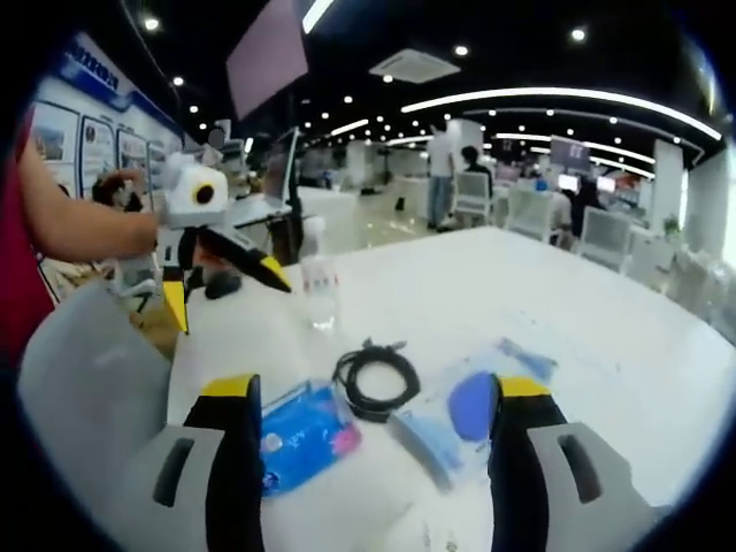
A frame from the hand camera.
Tell me the distance between point (x=376, y=345) and point (x=382, y=188). Measure in cm. Round it. roughly 556 centimeters
Compute the depth of point (x=537, y=268) in camera coordinates. Measure in cm. Round it. roughly 59 centimeters
Compare the depth of point (x=332, y=359) and point (x=534, y=229). Which is farther? point (x=534, y=229)
